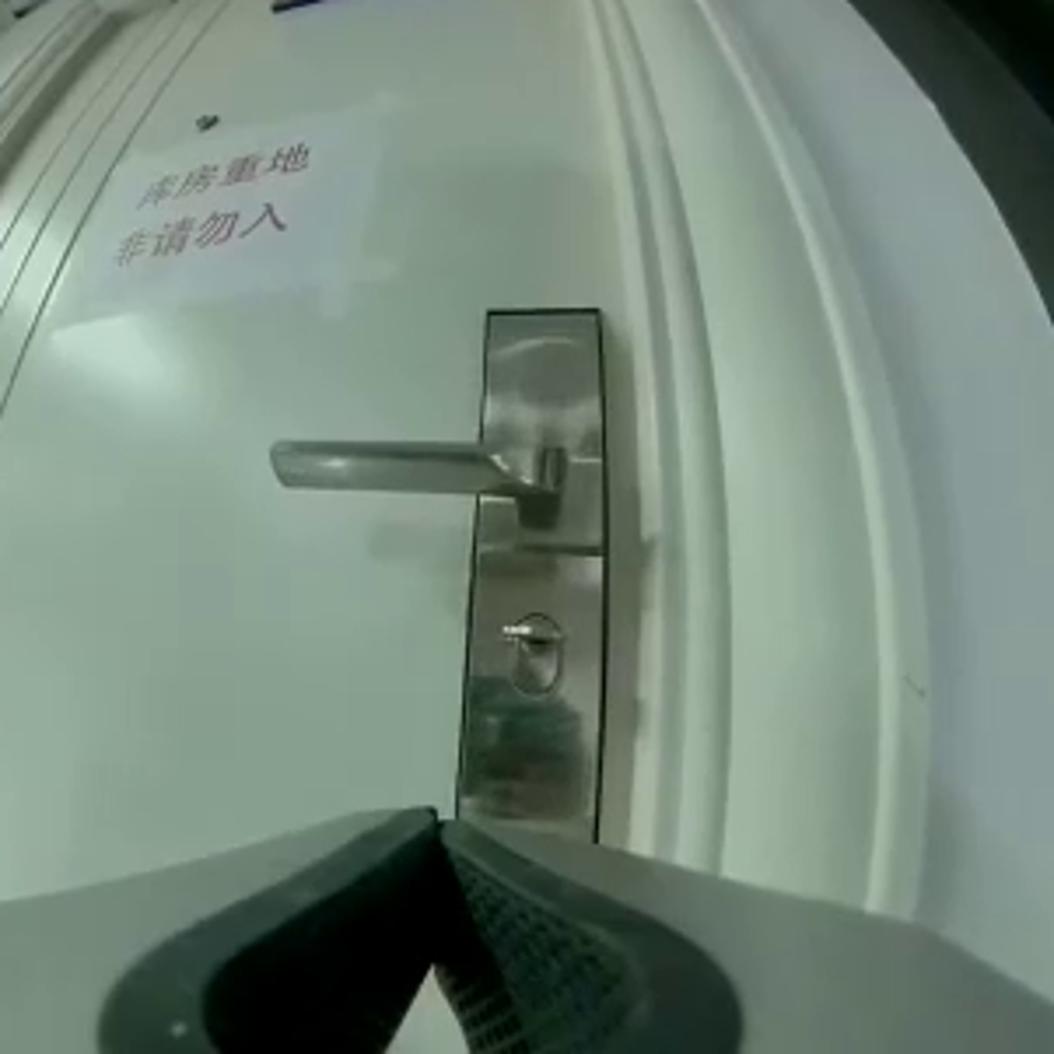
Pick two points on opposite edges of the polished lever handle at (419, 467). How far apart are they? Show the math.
True span ≈ 12.8 cm
Edges: (270, 461), (561, 474)
Span in pixels = √((561 − 270)² + (474 − 461)²) = 291 px
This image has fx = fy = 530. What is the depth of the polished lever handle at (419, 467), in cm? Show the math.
Distance = focal length × true span ÷ span in pixels = 530 × 12.8 ÷ 291 = 23.3 cm
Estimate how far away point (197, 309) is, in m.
0.36
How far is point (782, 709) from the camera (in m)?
0.19
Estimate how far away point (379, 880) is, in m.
0.08
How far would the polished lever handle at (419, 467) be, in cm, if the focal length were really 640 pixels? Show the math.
Distance = focal length × true span ÷ span in pixels = 640 × 12.8 ÷ 291 = 28.2 cm
